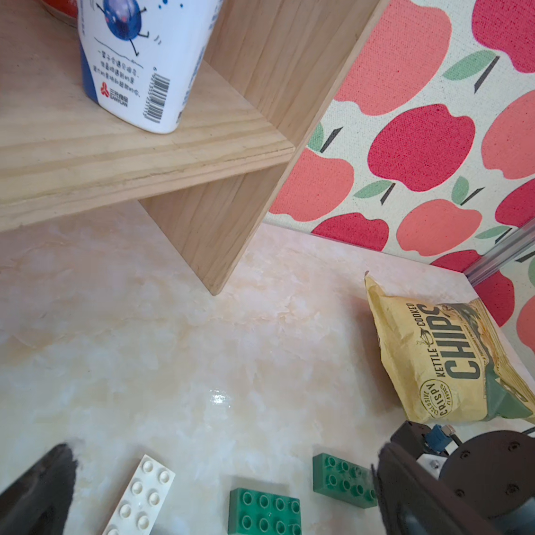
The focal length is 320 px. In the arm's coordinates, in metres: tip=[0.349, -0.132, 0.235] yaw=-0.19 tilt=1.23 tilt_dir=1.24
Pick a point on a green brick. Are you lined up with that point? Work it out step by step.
Green brick: pixel (263, 515)
Where the gripper would land if it went straight down: (127, 533)
Error right in the picture ≈ 0.115 m
Error up in the picture ≈ 0.016 m
Picture right, in the arm's axes = (cos(yaw), sin(yaw)) = (cos(-0.19), sin(-0.19)) = (0.982, -0.189)
Picture up, in the arm's axes = (-sin(yaw), cos(yaw)) = (0.189, 0.982)
Move = error right × picture right + error up × picture up = 0.115 × (0.982, -0.189) + 0.016 × (0.189, 0.982) = (0.116, -0.006) m
New position = tip + move = (0.349, -0.132) + (0.116, -0.006) = (0.465, -0.138) m
Distance to move = √(0.116² + (-0.006)²) = 0.116 m
Lined up (within 0.02 m)? 0.116 ≥ 0.02, so no
